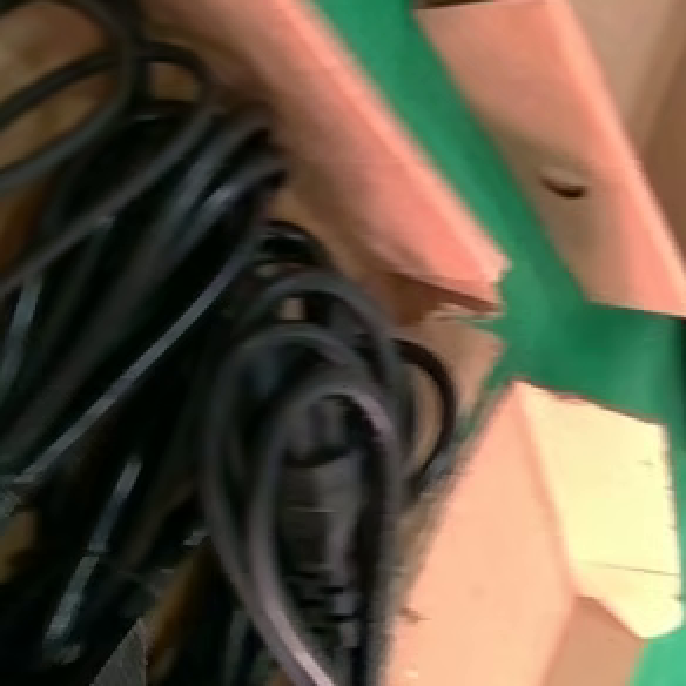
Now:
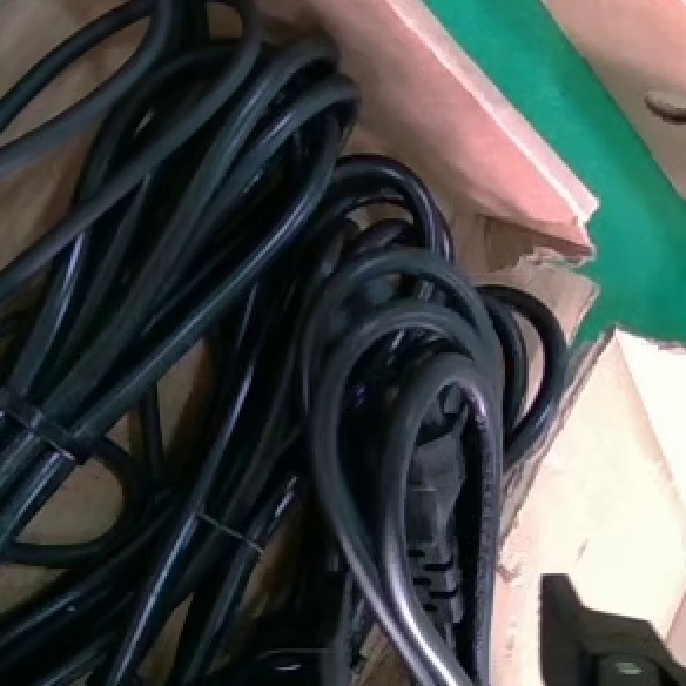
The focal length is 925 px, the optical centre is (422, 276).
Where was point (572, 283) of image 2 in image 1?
[476, 337]
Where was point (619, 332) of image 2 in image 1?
[520, 383]
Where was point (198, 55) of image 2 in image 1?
[149, 110]
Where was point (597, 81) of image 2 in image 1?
[498, 156]
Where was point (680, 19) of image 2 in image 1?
[578, 106]
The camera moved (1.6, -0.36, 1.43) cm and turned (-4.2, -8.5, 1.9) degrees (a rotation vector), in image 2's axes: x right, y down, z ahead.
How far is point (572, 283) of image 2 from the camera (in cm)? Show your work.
Same point in image 1: (476, 337)
Lens distortion: small
Without the rotation = (476, 337) rotated by (4.2, 8.5, -1.9) degrees = (617, 265)
Parallax in x = 617 - 572 = 45 px
Pixels from centre = 617 - 422 = 195 px
Depth = (focal length * move right - pixels from centre * move ahead) / parallax = (925 * 1.6 - 195 * 1.43) / 45 = (1480 - 278.85) / 45 = 1201.15 / 45 = 26.7 cm
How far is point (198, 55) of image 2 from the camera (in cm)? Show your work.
Same point in image 1: (149, 110)
Lens distortion: small
Without the rotation = (149, 110) rotated by (4.2, 8.5, -1.9) degrees = (284, 52)
Parallax in x = 284 - 198 = 86 px
Pixels from centre = 284 - 422 = -138 px
Depth = (focal length * move right - pixels from centre * move ahead) / parallax = (925 * 1.6 - (-138) * 1.43) / 86 = (1480 - (-197.34)) / 86 = 1677.34 / 86 = 19.5 cm
